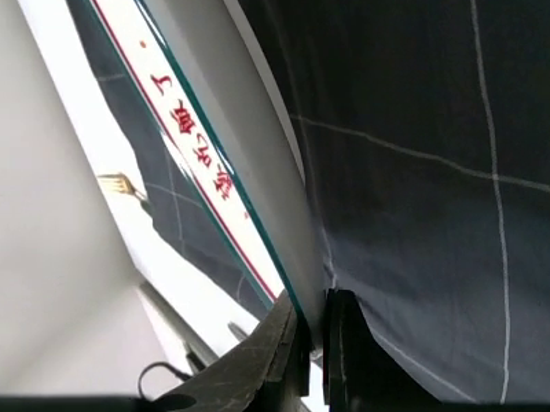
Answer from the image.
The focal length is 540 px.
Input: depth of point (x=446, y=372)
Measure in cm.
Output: 19.3 cm
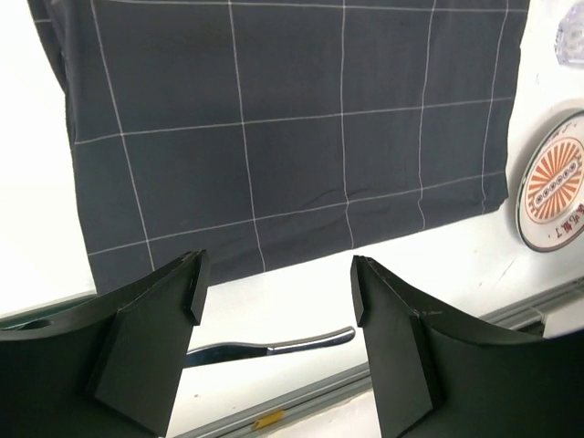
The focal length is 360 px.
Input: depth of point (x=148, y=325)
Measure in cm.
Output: 9.8 cm
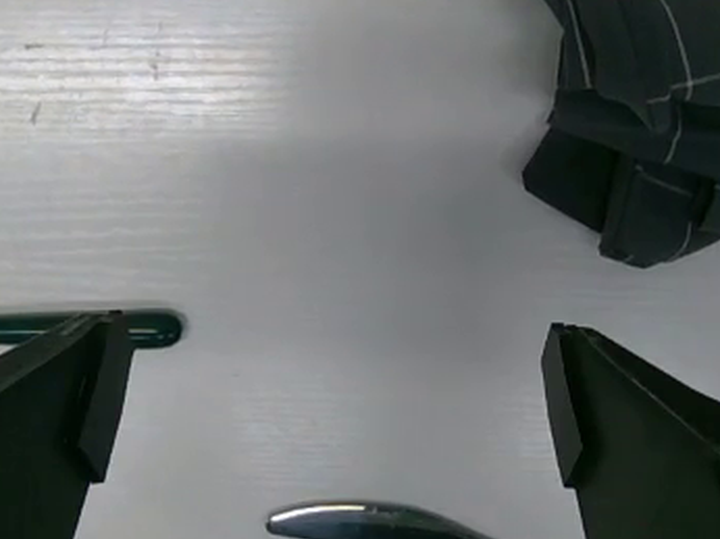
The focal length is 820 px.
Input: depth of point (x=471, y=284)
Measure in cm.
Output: 33.7 cm
